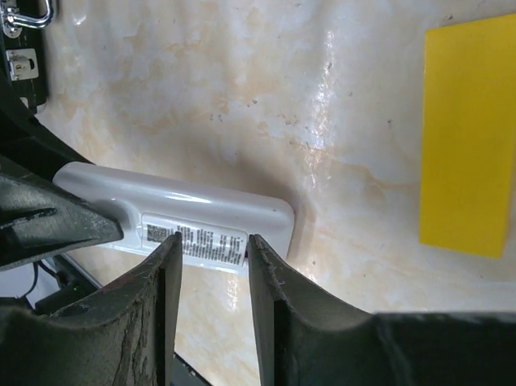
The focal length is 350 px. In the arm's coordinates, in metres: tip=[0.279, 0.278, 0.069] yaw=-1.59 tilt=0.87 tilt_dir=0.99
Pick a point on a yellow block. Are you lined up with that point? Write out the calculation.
Yellow block: at (477, 51)
Spot straight below the gripper: (269, 211)
Error right in the image ≈ 0.067 m
Error up in the image ≈ 0.076 m
Image right, in the arm's axes = (cos(yaw), sin(yaw)) = (cos(-1.59), sin(-1.59)) = (-0.019, -1.000)
Image up, in the arm's axes = (-sin(yaw), cos(yaw)) = (1.000, -0.019)
Move = error right × image right + error up × image up = 0.067 × (-0.019, -1.000) + 0.076 × (1.000, -0.019) = (0.075, -0.068) m
Target = tip + move = (0.279, 0.278) + (0.075, -0.068) = (0.354, 0.210) m
Length of the move = √(0.075² + (-0.068)²) = 0.101 m
Lined up (within 0.02 m)? 0.101 ≥ 0.02, so no
